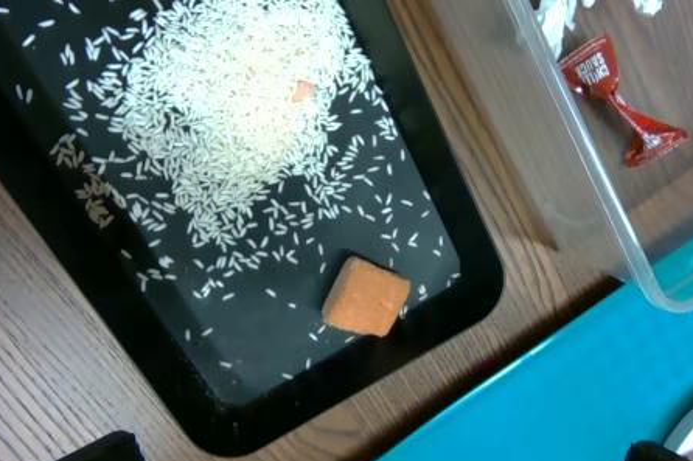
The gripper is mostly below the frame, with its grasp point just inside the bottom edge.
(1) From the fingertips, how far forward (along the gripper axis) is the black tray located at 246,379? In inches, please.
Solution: 6.6 inches
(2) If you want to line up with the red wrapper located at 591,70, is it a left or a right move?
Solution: Right
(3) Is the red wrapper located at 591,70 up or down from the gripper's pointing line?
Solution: Up
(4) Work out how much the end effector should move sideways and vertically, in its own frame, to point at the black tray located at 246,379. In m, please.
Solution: Left 0.080 meters, then down 0.108 meters
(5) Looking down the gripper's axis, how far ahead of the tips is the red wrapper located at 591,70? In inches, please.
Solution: 9.2 inches
